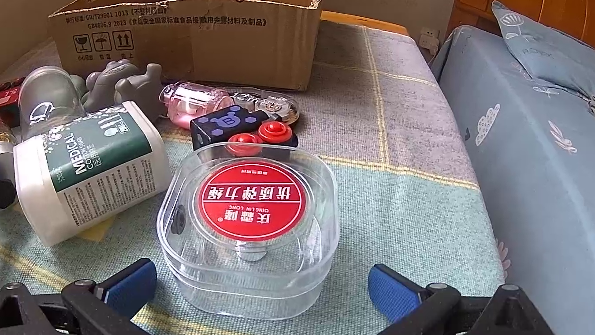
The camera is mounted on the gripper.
> To put a marker next to the red round label at pixel (246, 201) on the side farthest from the green label at pixel (99, 141), should it go on the left or right of the red round label at pixel (246, 201) in the photo?
right
> Does nudging the red round label at pixel (246, 201) on its right side, as the camera sees it, move it farther or closer, relative to the green label at pixel (99, 141)?
closer
